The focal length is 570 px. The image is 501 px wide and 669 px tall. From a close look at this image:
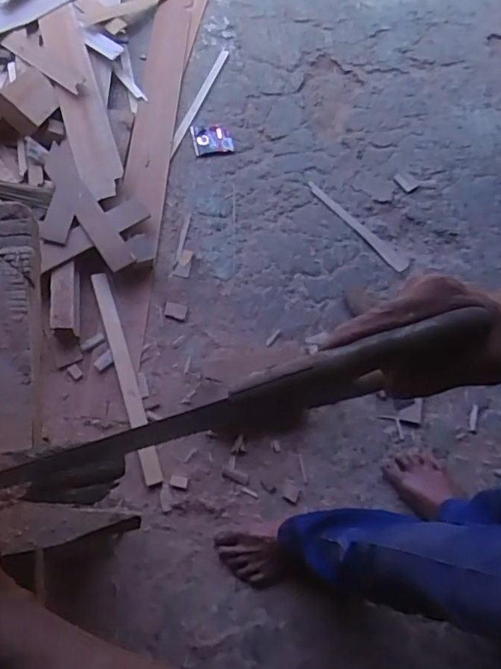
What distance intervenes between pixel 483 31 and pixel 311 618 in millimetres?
1568

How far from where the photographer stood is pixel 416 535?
78.8 centimetres

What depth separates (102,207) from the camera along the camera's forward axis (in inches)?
49.71

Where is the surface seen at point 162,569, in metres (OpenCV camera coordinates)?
(-0.176, 0.439, 1.142)

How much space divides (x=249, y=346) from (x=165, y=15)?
0.998 m

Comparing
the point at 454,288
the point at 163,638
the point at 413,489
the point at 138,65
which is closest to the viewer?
the point at 454,288

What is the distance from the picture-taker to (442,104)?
5.064 ft

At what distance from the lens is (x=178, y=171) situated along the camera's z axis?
139.9 centimetres

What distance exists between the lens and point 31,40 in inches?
54.30

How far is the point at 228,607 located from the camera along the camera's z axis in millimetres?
1145

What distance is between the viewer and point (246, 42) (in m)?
1.531

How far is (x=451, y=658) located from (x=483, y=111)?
1261 millimetres

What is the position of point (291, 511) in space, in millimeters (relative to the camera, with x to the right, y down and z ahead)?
(72, 343, 1215)

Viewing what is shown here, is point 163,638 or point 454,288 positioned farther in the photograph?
point 163,638

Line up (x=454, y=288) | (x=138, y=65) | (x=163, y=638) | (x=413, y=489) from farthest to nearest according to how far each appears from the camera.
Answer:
1. (x=138, y=65)
2. (x=413, y=489)
3. (x=163, y=638)
4. (x=454, y=288)

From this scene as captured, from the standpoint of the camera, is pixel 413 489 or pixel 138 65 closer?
pixel 413 489

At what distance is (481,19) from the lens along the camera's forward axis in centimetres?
163.6

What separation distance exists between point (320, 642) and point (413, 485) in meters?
0.340

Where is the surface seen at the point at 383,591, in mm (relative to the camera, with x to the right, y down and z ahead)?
(175, 348, 885)

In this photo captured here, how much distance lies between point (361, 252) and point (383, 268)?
2.49 inches

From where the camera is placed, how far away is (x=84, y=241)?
4.044 feet

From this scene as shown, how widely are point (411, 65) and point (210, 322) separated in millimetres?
944

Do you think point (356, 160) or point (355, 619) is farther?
point (356, 160)
